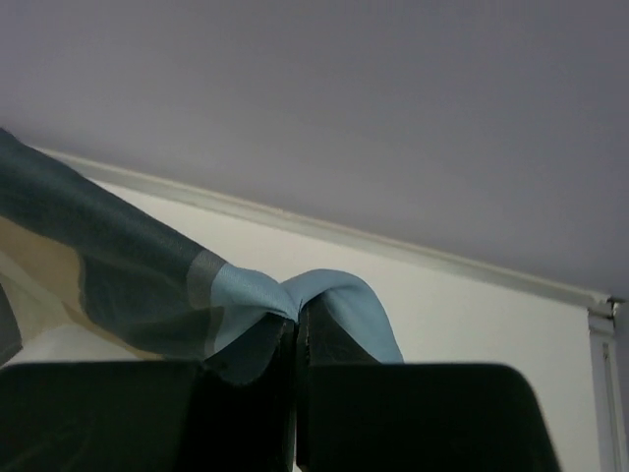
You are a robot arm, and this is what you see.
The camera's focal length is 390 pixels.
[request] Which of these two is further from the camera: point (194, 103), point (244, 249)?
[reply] point (244, 249)
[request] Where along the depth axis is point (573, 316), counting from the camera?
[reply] around 583 mm
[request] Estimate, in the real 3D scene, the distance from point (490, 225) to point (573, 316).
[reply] around 202 mm
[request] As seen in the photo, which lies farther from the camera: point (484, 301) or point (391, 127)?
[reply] point (484, 301)
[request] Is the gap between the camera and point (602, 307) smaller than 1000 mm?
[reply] yes
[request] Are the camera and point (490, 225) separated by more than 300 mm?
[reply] yes
